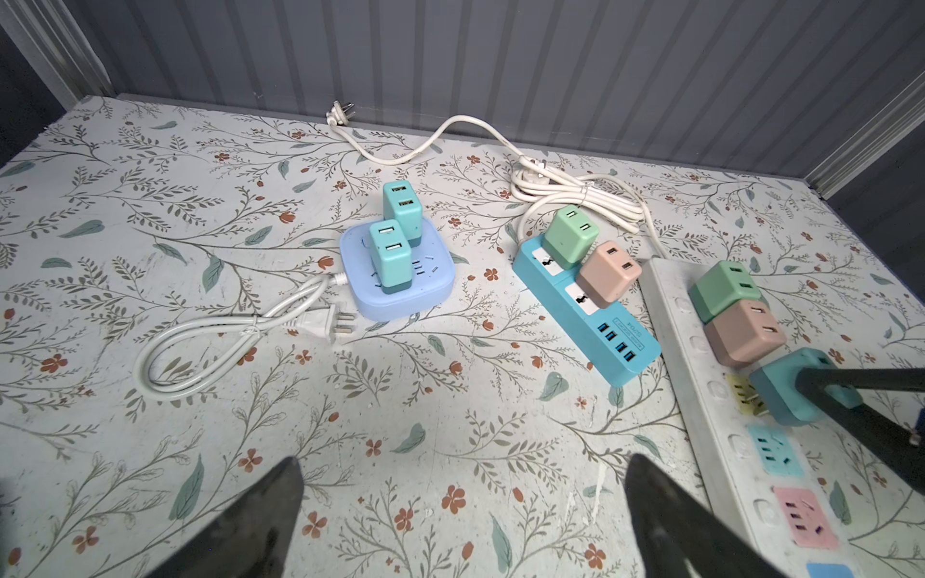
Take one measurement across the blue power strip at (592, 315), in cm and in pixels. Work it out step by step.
Real span ≈ 15.6 cm
Edge pixels: (528, 240), (640, 371)
Span in the image = √((640 - 528)² + (371 - 240)²) = 172 px
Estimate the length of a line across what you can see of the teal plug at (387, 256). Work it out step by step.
Real span ≈ 3.1 cm
Edge pixels: (373, 262), (410, 248)
Span in the image = √((410 - 373)² + (262 - 248)²) = 40 px
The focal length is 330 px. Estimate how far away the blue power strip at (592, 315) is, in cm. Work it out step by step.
Depth = focal length × real span / span in the image = 330 × 15.6 / 172 = 29.9 cm
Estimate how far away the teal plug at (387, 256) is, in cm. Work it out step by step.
Depth = focal length × real span / span in the image = 330 × 3.1 / 40 = 25.6 cm
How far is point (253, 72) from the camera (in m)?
0.450
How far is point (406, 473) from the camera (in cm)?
23.8
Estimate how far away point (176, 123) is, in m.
0.409
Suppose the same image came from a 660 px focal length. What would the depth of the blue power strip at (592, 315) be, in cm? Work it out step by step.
Depth = focal length × real span / span in the image = 660 × 15.6 / 172 = 59.9 cm
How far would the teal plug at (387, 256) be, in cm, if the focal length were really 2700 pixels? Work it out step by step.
Depth = focal length × real span / span in the image = 2700 × 3.1 / 40 = 209.2 cm
